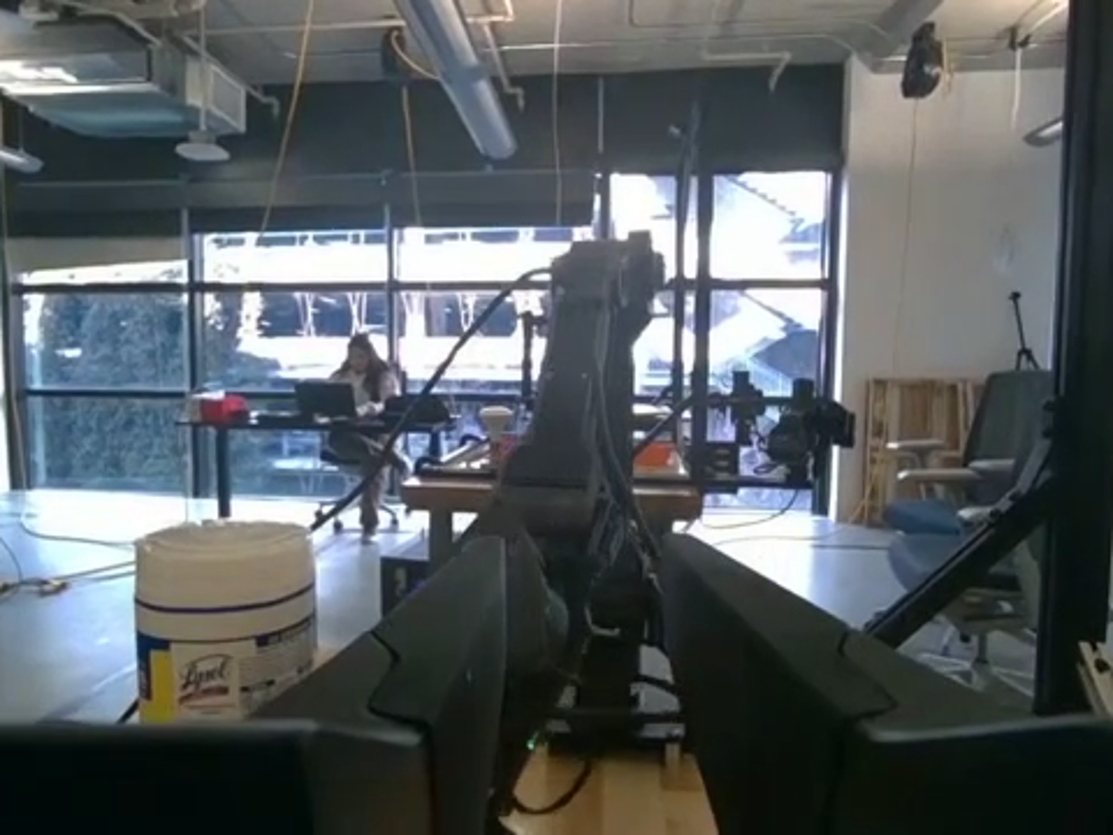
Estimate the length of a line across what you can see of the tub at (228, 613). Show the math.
Real size ≈ 10.2 cm
Edge pixels: (136, 623), (316, 618)
Size in pixels = √((316 − 136)² + (623 − 618)²) = 180 px
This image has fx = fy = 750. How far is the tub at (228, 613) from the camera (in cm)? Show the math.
Distance from the camera = focal length × real size / size in pixels = 750 × 10.2 / 180 = 42.5 cm
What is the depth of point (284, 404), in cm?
440.5
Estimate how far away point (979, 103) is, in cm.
422.0
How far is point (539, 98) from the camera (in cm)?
470.2
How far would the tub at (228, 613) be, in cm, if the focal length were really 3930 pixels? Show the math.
Distance from the camera = focal length × real size / size in pixels = 3930 × 10.2 / 180 = 222.7 cm
